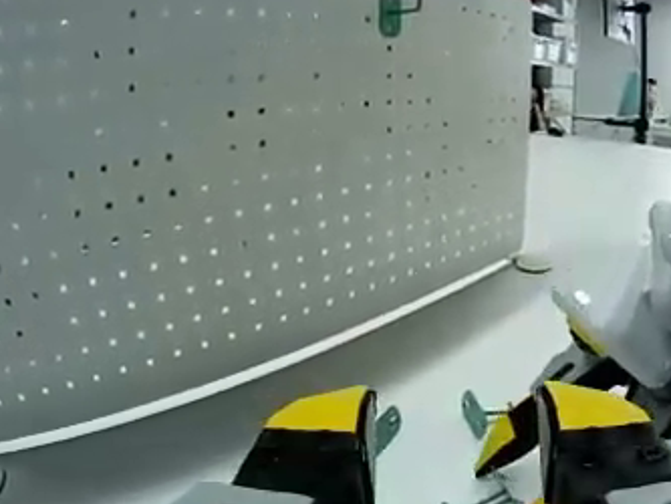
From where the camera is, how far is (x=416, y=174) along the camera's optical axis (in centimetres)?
42.3

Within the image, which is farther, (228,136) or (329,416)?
(228,136)

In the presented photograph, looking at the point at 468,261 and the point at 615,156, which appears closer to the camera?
the point at 468,261

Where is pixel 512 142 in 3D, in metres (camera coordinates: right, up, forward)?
(0.222, 0.138, 0.495)

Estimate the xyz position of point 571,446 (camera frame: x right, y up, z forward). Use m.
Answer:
(0.044, -0.042, 0.071)

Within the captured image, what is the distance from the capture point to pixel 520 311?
1.456 feet

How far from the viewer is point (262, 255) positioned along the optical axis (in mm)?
358

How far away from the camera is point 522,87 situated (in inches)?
18.86

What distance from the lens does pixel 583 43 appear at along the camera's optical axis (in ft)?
12.925

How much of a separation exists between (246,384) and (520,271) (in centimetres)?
38.0

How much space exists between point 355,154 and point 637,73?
2.118 meters

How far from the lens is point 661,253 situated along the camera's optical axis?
5.19 inches

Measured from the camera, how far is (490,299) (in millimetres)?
479

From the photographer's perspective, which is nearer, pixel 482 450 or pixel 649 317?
pixel 649 317

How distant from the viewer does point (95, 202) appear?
27.2cm

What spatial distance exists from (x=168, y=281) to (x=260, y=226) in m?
0.089

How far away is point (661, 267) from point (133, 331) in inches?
13.59
